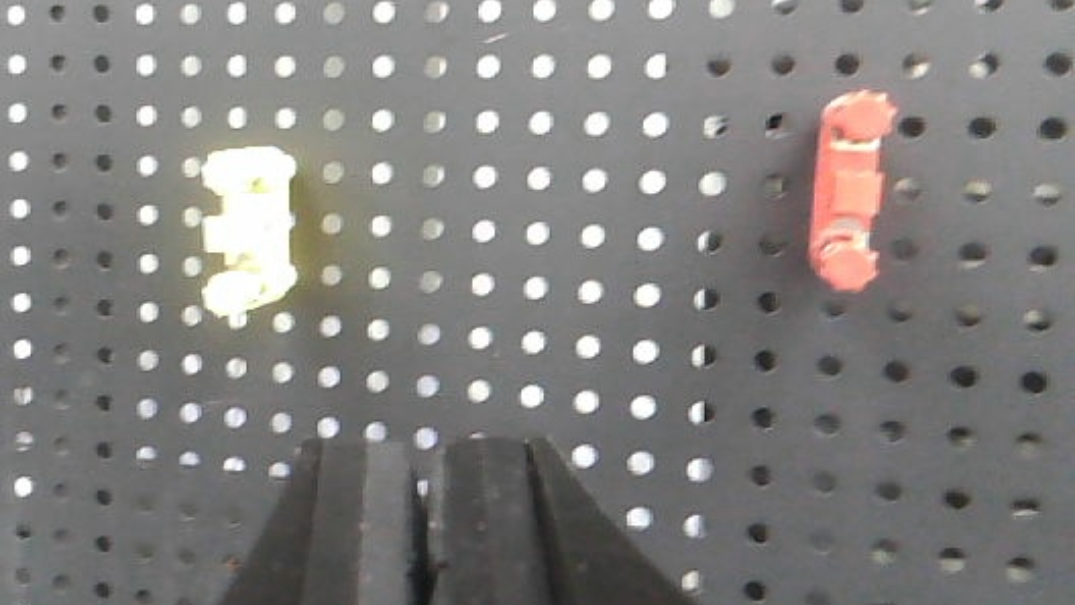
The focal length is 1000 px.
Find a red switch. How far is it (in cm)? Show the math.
Location: (845, 186)
Edge pixels: (838, 290), (860, 90)
Apparent span = √((860 − 838)² + (290 − 90)²) = 201 px
Real span ≈ 5.1 cm
Distance from the camera = focal length × real span ÷ apparent span = 1000 × 5.1 ÷ 201 = 25.4 cm
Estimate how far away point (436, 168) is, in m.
0.301
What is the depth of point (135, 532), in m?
0.336
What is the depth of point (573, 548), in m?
0.087
